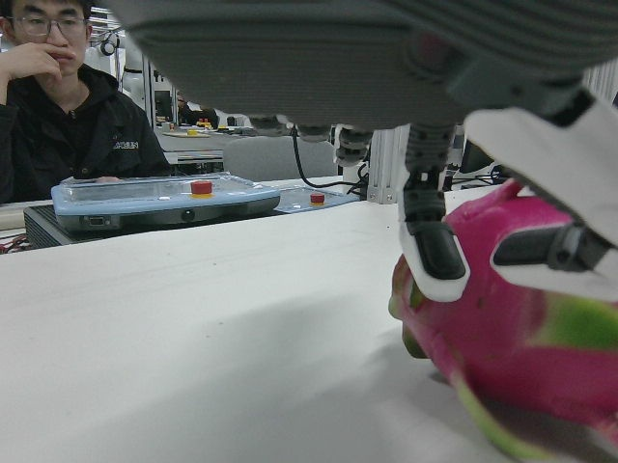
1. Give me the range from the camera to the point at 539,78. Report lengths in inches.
2.9
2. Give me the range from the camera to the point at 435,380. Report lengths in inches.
9.9
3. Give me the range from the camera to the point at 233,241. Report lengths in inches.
19.3
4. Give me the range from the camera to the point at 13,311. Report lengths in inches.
12.1
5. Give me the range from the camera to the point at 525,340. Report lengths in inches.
6.9
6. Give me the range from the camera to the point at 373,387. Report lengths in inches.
9.6
